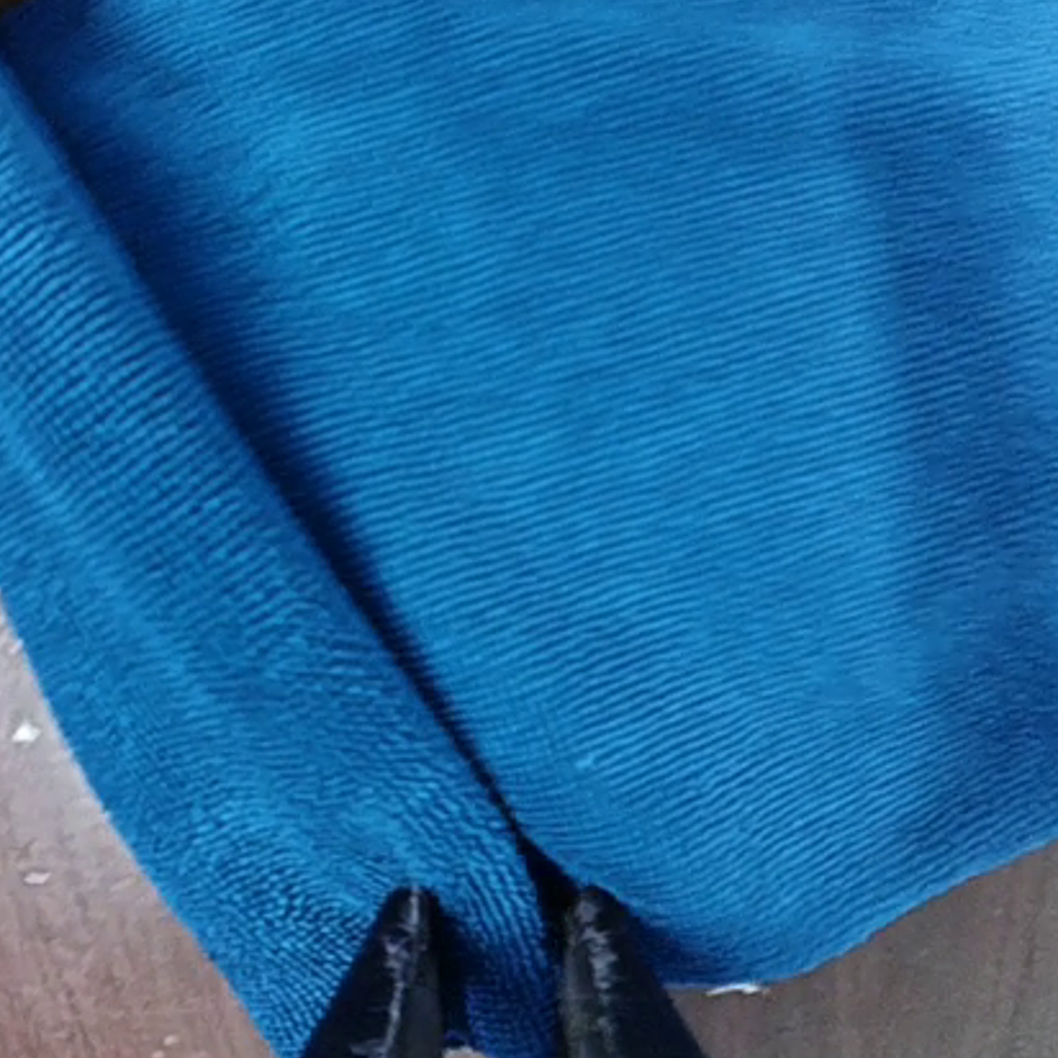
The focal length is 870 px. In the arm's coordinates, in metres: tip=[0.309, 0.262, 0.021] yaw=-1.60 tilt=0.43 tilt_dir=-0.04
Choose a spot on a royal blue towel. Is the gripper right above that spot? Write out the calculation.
Royal blue towel: at (620, 360)
Going straight down, the gripper lands at: (501, 925)
Offset right in the picture ≈ 0.014 m
Offset up in the picture ≈ 0.064 m
Picture right, in the arm's axes = (cos(yaw), sin(yaw)) = (cos(-1.60), sin(-1.60)) = (-0.029, -1.000)
Picture up, in the arm's axes = (-sin(yaw), cos(yaw)) = (1.000, -0.029)
Move = offset right * picture right + offset up * picture up = 0.014 * (-0.029, -1.000) + 0.064 * (1.000, -0.029) = (0.064, -0.016) m
Target = tip + move = (0.309, 0.262) + (0.064, -0.016) = (0.373, 0.246) m
Distance to move = sqrt(0.064^2 + (-0.016)^2) = 0.066 m
Lined up (within 0.02 m)? 0.066 >= 0.02, so no
